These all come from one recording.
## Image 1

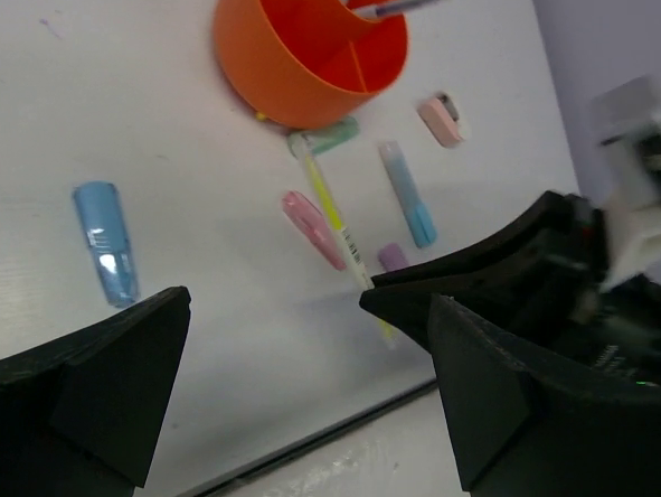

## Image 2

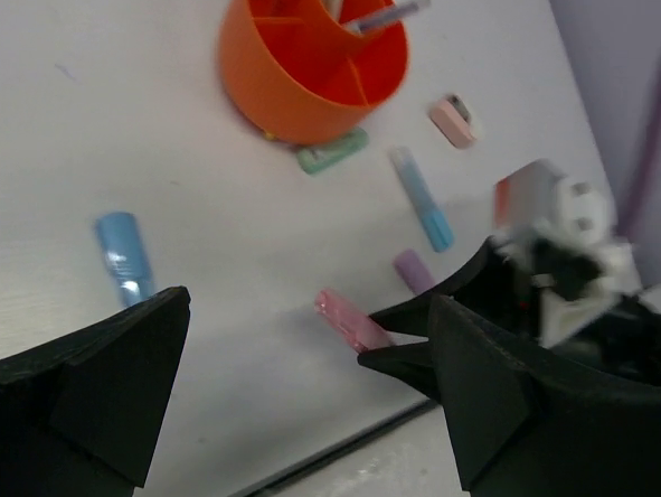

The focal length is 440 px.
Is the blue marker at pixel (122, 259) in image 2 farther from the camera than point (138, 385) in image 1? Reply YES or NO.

YES

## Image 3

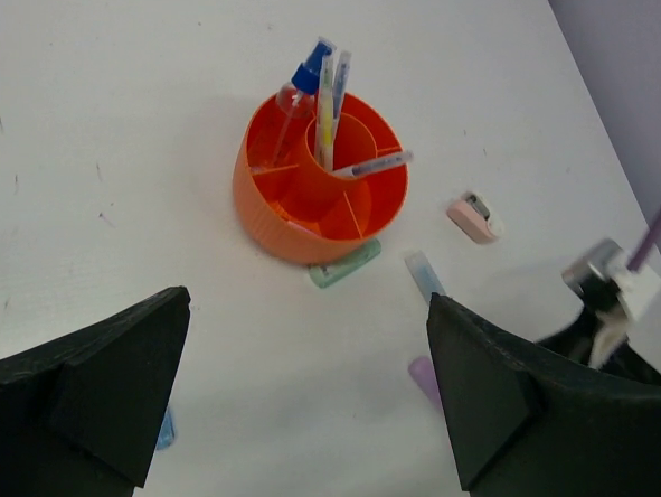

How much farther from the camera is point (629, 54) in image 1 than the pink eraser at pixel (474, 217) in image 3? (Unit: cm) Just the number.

17.7

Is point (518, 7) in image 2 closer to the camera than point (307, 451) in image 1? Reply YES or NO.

NO

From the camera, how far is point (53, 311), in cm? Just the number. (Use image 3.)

34.4

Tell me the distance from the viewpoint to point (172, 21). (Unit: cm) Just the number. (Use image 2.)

37.0

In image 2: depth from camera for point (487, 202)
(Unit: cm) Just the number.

53.6

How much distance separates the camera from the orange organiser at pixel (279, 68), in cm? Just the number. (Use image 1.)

31.0

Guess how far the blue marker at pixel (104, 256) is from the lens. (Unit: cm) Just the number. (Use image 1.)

28.2

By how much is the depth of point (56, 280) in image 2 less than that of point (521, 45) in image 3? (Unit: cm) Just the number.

40.4

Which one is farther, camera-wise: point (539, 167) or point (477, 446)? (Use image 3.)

point (539, 167)

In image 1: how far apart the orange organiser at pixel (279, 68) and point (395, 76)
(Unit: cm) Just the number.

10.1

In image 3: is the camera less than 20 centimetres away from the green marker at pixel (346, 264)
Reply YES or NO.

NO

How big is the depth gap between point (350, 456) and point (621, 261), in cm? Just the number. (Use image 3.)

11.3

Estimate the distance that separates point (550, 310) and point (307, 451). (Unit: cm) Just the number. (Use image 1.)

23.8

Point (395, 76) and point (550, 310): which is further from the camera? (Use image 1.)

point (395, 76)

